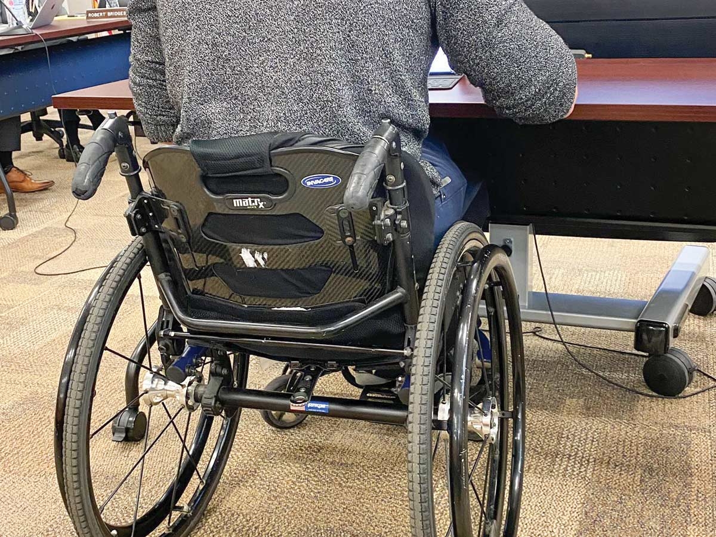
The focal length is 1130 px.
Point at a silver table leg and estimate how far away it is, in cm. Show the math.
Pixel: (608, 310)
Edges: (490, 239), (687, 310)
Span in the image = √((687 − 490)² + (310 − 239)²) = 209 px
True span ≈ 50.6 cm
Depth = focal length × true span / span in the image = 1130 × 50.6 / 209 = 273.6 cm
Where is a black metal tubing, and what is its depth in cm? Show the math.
Pixel: (277, 329)
Edges: (174, 315), (401, 303)
Span in the image = √((401 − 174)² + (315 − 303)²) = 227 px
True span ≈ 37.0 cm
Depth = focal length × true span / span in the image = 1130 × 37.0 / 227 = 184.2 cm
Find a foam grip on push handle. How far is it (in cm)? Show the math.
Pixel: (366, 174)
Edges: (351, 210), (380, 137)
Span in the image = √((380 − 351)² + (210 − 137)²) = 79 px
True span ≈ 11.2 cm
Depth = focal length × true span / span in the image = 1130 × 11.2 / 79 = 160.2 cm
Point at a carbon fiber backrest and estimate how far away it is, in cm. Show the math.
Pixel: (278, 225)
Edges: (155, 193), (387, 265)
Span in the image = √((387 − 155)² + (265 − 193)²) = 243 px
True span ≈ 39.0 cm
Depth = focal length × true span / span in the image = 1130 × 39.0 / 243 = 181.4 cm
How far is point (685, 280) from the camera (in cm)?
279.5
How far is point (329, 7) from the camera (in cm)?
177.1
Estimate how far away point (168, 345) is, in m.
1.98
